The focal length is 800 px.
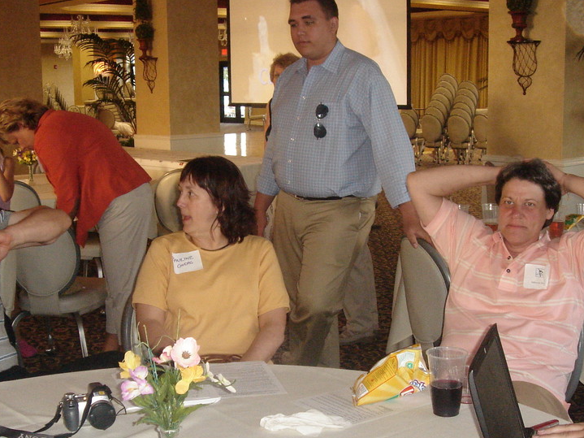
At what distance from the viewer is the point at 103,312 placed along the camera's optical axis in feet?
18.0

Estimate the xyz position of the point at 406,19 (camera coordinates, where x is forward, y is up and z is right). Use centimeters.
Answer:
(621, 151, 86)

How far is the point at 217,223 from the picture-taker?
101 inches

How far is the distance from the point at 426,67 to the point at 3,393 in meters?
21.6

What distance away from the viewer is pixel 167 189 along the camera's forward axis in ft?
16.7

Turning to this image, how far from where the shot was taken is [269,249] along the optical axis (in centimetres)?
259

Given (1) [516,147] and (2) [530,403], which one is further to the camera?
(1) [516,147]

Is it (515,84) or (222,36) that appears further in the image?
(222,36)

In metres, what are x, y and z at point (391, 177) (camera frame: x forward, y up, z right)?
(3.49, 0.18, 0.43)

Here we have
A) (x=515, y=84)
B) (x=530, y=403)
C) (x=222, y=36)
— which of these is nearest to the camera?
(x=530, y=403)

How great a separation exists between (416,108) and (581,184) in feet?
61.3

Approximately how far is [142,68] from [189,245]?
659cm

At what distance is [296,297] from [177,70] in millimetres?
5372

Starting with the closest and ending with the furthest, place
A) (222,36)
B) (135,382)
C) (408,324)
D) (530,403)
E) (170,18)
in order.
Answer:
(135,382), (530,403), (408,324), (170,18), (222,36)

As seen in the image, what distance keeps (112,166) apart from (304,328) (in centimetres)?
142

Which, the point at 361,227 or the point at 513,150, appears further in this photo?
the point at 513,150

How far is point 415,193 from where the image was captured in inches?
107

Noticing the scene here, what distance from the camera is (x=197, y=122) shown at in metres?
8.84

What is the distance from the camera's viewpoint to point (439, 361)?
1.80 meters

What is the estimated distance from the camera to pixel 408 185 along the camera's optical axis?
8.89ft

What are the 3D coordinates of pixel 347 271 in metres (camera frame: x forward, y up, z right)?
(3.63, -0.24, 0.25)

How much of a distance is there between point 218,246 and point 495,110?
485 cm

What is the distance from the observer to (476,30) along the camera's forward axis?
21142 millimetres
